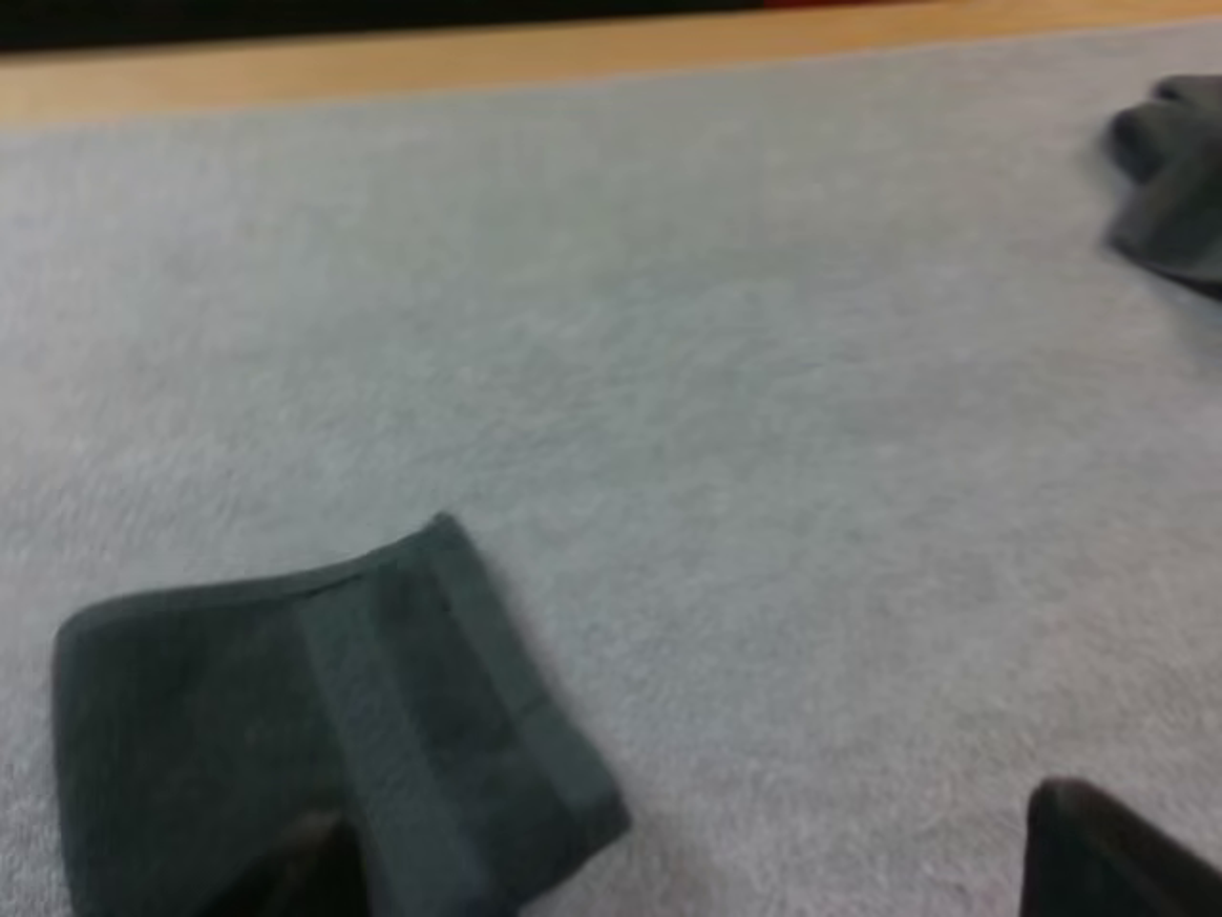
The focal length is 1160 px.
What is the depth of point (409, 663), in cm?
38.8
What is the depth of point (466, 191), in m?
0.487
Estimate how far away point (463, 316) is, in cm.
46.0
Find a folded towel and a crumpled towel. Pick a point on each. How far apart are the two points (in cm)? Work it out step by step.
Folded towel: at (327, 726), depth ≈ 37.2 cm
Crumpled towel: at (1169, 172), depth ≈ 52.3 cm
Offset in the image plane ≈ 39.9 cm
Depth offset = 52.3 - 37.2 = 15.1 cm
Straight-line distance = √(offset in the image plane² + depth offset²) = √(39.9² + 15.1²) = 42.7 cm
